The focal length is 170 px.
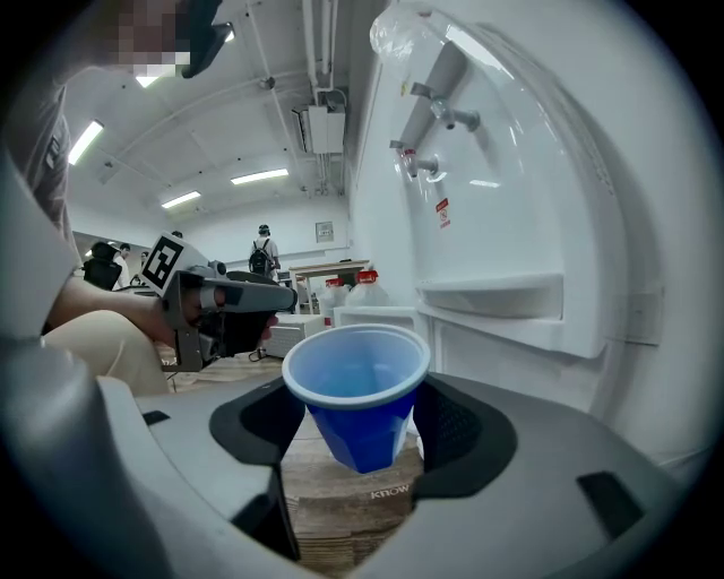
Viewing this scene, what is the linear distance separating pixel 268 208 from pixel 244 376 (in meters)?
4.63

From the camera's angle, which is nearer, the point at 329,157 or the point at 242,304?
the point at 242,304

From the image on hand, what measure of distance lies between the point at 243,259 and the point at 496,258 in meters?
5.24

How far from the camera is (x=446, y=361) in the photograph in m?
0.31

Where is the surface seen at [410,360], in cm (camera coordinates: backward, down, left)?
(-9.9, 4.7, -2.9)

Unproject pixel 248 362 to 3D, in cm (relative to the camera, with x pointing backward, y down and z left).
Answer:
(-100.7, 54.3, 80.5)

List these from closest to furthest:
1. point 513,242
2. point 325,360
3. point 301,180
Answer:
point 325,360, point 513,242, point 301,180

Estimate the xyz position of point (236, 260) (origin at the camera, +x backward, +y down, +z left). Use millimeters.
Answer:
(-4053, -677, 3464)

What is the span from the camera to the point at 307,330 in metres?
0.98

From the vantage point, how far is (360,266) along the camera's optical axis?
2189 mm

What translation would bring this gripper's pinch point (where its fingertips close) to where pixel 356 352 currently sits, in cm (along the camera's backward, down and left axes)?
(-0.6, -0.7, -0.3)

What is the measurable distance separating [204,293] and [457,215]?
32.9cm

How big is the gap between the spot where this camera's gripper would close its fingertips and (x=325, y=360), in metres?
0.02

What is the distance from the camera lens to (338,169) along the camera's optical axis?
3.53m

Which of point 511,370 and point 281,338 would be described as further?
point 281,338

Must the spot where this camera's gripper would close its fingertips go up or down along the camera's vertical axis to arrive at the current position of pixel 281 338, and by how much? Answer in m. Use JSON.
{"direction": "down", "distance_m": 0.293}

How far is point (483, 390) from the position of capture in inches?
2.57

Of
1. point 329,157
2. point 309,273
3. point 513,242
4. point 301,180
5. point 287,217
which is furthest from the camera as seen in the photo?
point 287,217

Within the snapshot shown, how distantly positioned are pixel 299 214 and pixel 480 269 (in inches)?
191.43

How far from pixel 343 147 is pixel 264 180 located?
7.698 ft

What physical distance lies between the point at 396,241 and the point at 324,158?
3141 mm

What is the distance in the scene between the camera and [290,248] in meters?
4.28

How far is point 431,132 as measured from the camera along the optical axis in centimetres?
22.4

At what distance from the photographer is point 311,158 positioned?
3079 millimetres

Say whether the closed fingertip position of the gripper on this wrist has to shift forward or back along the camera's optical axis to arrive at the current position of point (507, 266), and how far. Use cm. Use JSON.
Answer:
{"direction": "forward", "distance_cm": 4.1}

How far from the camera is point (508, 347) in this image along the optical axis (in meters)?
0.18

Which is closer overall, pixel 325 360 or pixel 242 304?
pixel 325 360
